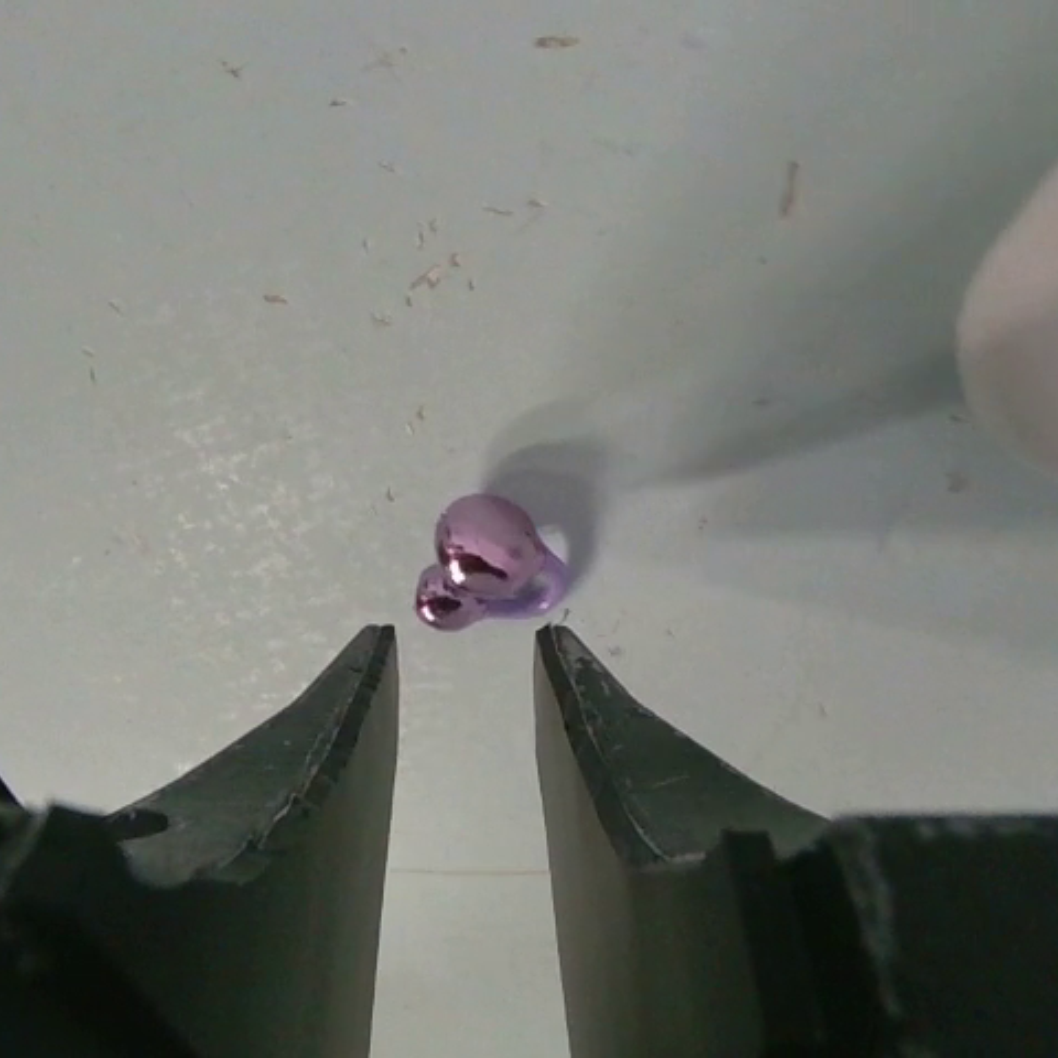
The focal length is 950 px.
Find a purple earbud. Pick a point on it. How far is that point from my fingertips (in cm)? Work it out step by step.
Where the fingertips would meet: at (465, 642), depth ~ 14.9 cm
Purple earbud: at (497, 574), depth ~ 16.3 cm
Forward = object depth - fingertip depth = 16.3 - 14.9 = 1.4 cm
Right of the fingertips ~ 0.5 cm
Down from the fingertips ~ -1.0 cm
Distance = sqrt(forward**2 + right**2 + down**2) = sqrt(1.4**2 + 0.5**2 + (-1.0)**2) = 1.8 cm
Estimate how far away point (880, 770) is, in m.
0.168
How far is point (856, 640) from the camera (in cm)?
15.7
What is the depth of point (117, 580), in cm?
21.2
